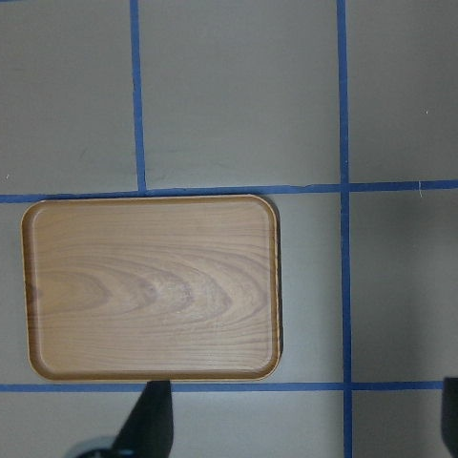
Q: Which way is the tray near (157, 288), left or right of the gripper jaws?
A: My answer: left.
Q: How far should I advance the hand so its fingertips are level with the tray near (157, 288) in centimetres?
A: Something like 37.5 cm.
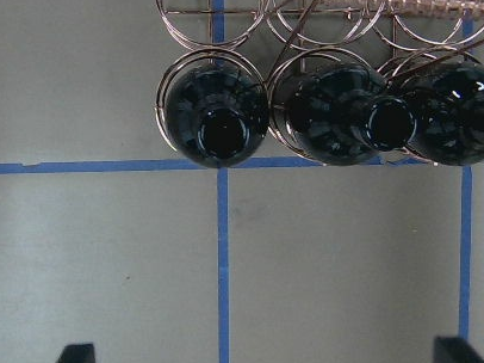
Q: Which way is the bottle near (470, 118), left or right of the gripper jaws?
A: My answer: right.
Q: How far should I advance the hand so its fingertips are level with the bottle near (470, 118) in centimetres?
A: Something like 14.7 cm.
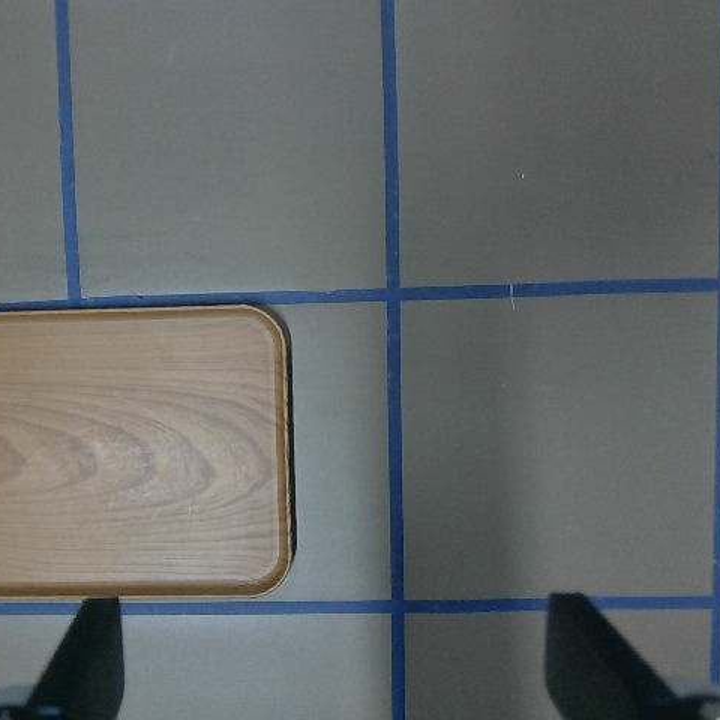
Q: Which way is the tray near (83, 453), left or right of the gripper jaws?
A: My answer: left.
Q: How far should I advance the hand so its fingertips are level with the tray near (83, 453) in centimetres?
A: Something like 37.5 cm.
